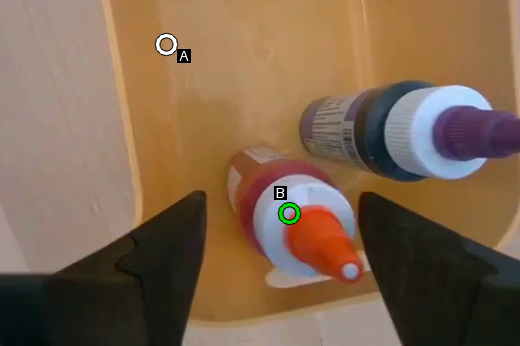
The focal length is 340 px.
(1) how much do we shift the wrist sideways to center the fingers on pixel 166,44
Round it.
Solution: Left by 2 inches
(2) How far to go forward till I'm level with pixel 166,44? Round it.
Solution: 3 inches
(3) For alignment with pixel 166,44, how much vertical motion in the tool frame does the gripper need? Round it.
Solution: Up by 2 inches
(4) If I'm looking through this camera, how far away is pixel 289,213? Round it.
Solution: 4 inches
